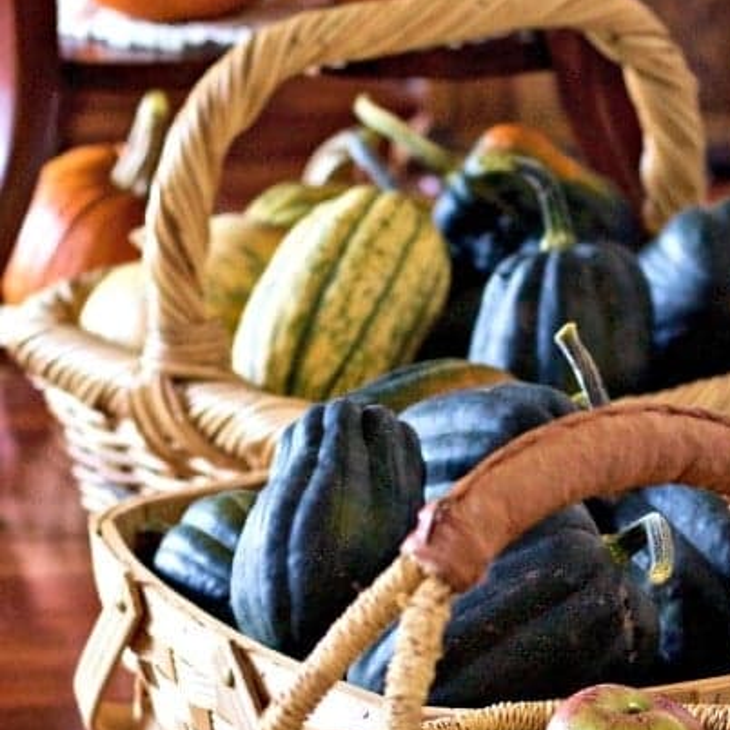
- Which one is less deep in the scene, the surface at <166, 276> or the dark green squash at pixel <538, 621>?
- The dark green squash at pixel <538, 621>, by the look of it.
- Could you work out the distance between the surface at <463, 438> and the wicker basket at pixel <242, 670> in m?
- About 0.16 meters.
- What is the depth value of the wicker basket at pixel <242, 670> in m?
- Roughly 1.55 meters.
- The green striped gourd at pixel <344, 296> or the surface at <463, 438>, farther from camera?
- I think the green striped gourd at pixel <344, 296>.
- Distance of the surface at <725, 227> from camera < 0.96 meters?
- No
